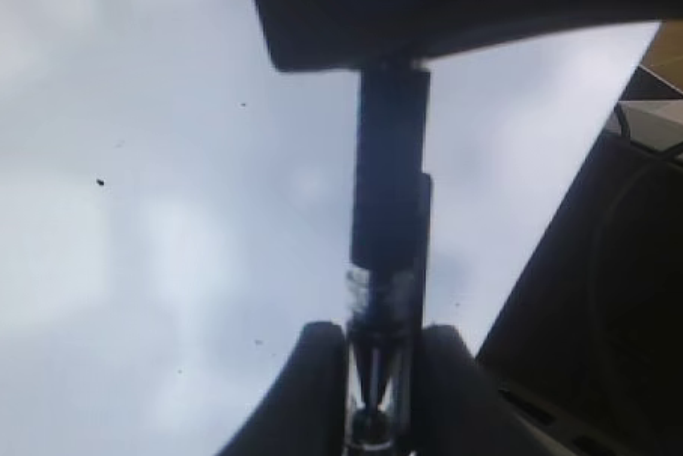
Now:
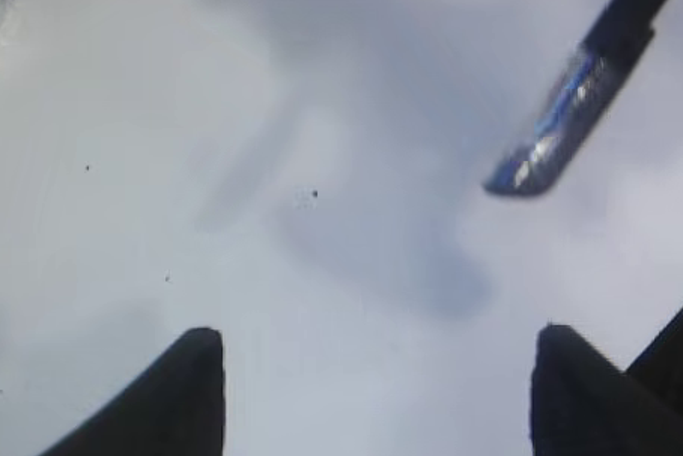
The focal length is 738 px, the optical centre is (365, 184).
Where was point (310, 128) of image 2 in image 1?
[68, 106]
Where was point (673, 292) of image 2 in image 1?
[553, 184]
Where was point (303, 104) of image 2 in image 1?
[50, 78]
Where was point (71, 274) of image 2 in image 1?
out of view
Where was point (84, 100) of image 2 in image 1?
out of view
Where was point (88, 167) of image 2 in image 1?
out of view
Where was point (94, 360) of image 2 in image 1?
out of view
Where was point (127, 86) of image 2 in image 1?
out of view
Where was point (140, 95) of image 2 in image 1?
out of view
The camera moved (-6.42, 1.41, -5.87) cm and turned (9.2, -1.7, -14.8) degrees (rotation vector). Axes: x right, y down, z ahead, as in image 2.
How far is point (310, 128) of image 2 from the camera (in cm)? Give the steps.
Match in image 1: (68, 106)
Lens distortion: small
With the camera's turn undone = (68, 106) rotated by (-9.2, 1.7, 14.8) degrees = (110, 155)
Disparity in x = 110 − 310 = -200 px
Pixels from centre = 110 − 365 = -255 px
Depth = (focal length × move right − pixels from centre × move ahead) ÷ disparity = (738 × (-6.42) − (-255) × (-5.87)) ÷ (-200) = (-4737.96 − 1496.85) ÷ (-200) = -6234.81 ÷ (-200) = 31.2 cm
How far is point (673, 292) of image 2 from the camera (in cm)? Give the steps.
Match in image 1: (553, 184)
Lens distortion: small
With the camera's turn undone = (553, 184) rotated by (-9.2, 1.7, 14.8) degrees = (558, 355)
Disparity in x = 558 − 673 = -115 px
Pixels from centre = 558 − 365 = 193 px
Depth = (focal length × move right − pixels from centre × move ahead) ÷ disparity = (738 × (-6.42) − 193 × (-5.87)) ÷ (-115) = (-4737.96 − (-1132.91)) ÷ (-115) = -3605.05 ÷ (-115) = 31.3 cm
